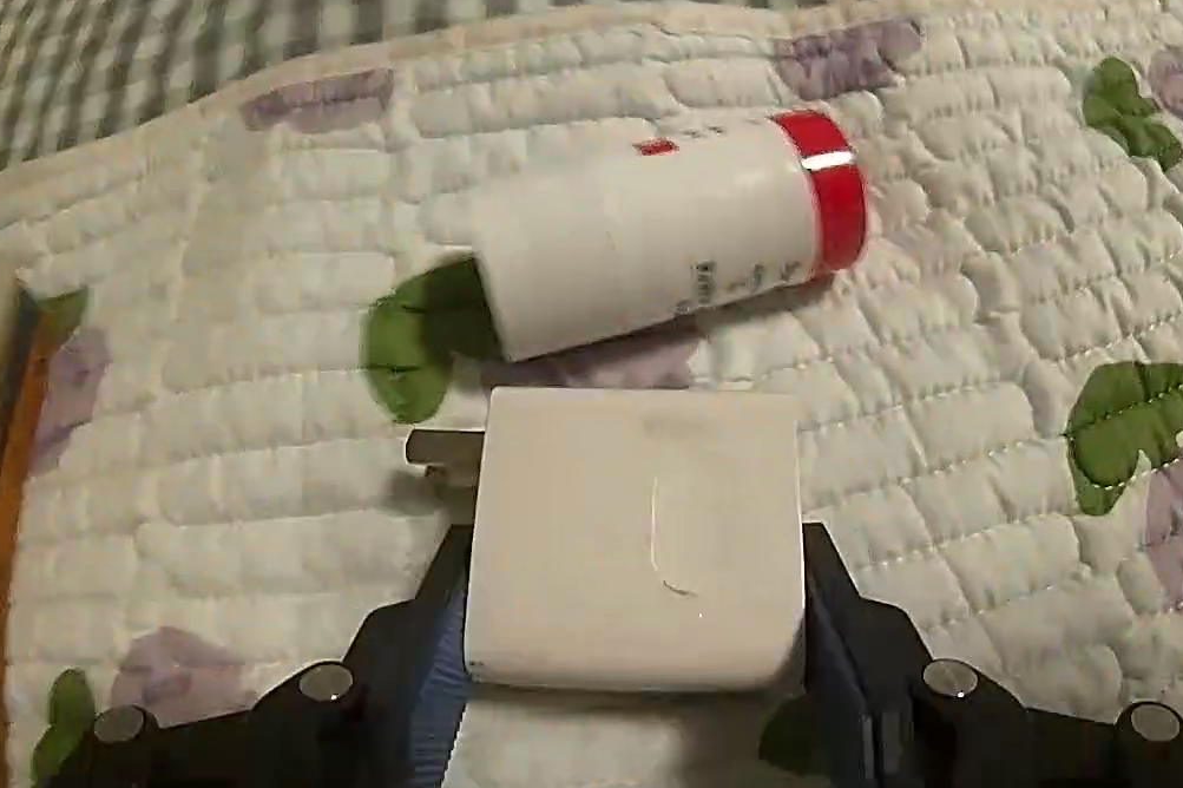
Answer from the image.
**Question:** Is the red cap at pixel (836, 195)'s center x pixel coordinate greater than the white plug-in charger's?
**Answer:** yes

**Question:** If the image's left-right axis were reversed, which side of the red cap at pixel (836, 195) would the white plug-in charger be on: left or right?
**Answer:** right

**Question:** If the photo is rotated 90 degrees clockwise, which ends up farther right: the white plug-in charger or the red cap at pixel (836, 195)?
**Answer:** the red cap

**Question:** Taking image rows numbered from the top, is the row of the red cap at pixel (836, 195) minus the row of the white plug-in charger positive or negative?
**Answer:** negative

